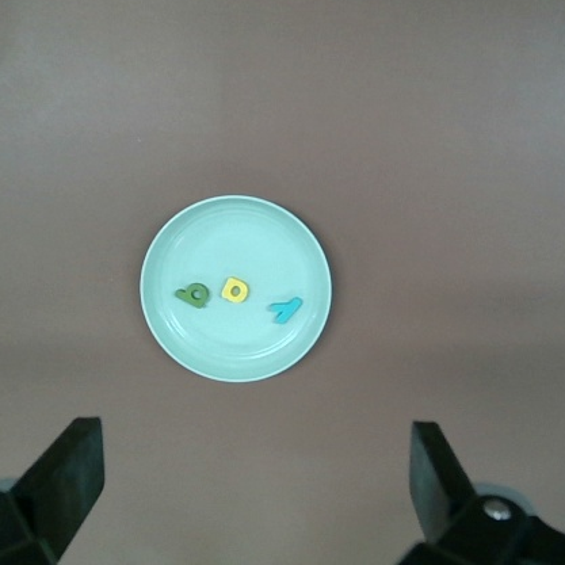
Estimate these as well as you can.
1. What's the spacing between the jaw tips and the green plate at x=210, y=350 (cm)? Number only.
42.0
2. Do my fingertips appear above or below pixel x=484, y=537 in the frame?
above
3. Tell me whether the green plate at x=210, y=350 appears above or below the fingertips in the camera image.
above
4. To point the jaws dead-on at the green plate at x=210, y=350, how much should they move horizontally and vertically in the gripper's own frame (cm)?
left: 7.8, down: 10.5
